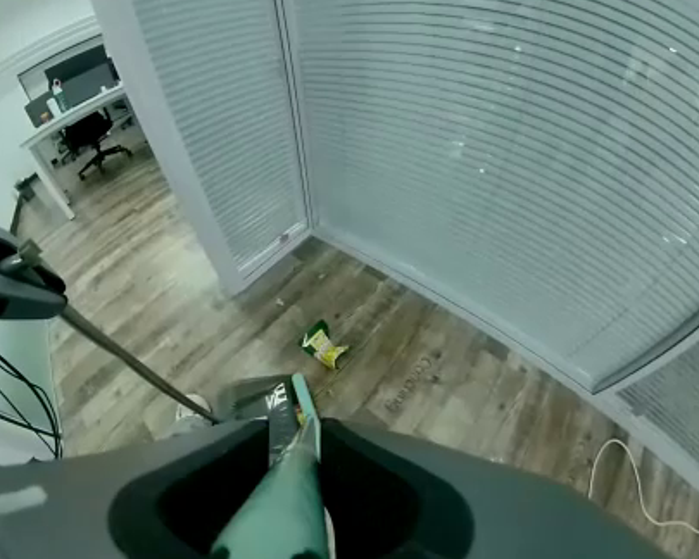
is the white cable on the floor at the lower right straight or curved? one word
curved
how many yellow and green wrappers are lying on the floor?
just one
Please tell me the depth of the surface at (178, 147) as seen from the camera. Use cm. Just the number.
51.3
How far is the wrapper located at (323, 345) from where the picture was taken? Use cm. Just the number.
79.1
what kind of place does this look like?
it looks like an office with a desk, a rolling chair and glass walls with blinds.
